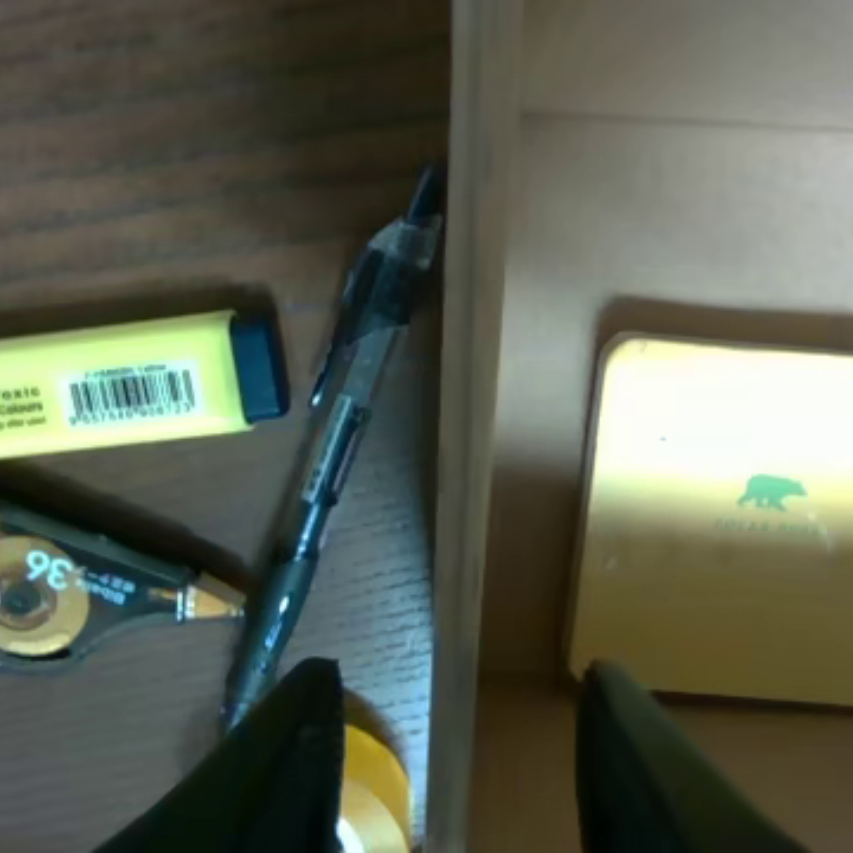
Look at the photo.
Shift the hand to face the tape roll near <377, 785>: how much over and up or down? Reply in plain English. The alignment correction needed for the tape roll near <377, 785> in the gripper's frame is 1.8 cm to the left and 8.5 cm down.
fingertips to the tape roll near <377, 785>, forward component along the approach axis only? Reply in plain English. Counting only the direction the gripper points, the tape roll near <377, 785> is ahead of the jaw tips by 5.6 cm.
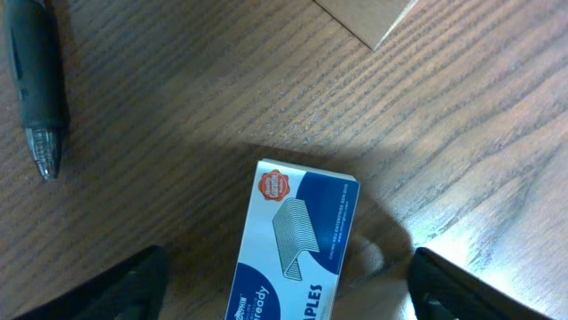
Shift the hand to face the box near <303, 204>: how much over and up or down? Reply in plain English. The alignment correction needed for the box near <303, 204> in the gripper's frame is 0.6 cm to the right and 2.5 cm up.
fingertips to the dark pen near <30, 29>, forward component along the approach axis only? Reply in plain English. Counting only the direction the gripper points, the dark pen near <30, 29> is ahead of the jaw tips by 2.9 cm.
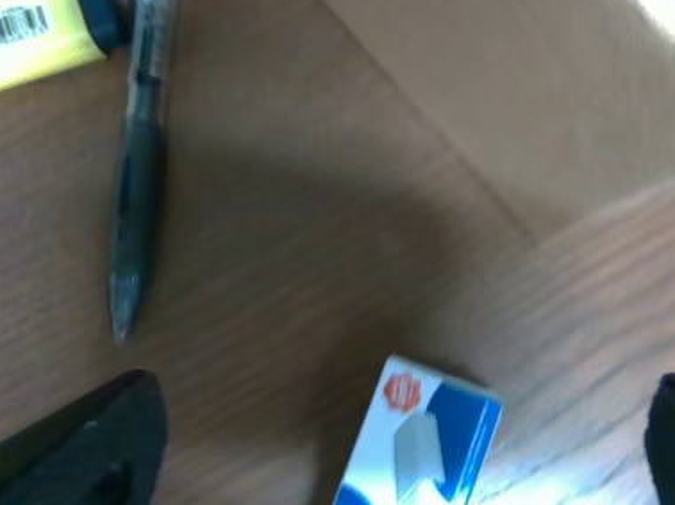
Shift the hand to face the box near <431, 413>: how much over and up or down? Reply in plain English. The alignment correction needed for the box near <431, 413> in the gripper's frame is 0.8 cm to the right and 3.6 cm down.
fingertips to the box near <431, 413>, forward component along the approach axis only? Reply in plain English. Counting only the direction the gripper points, the box near <431, 413> is ahead of the jaw tips by 3.2 cm.
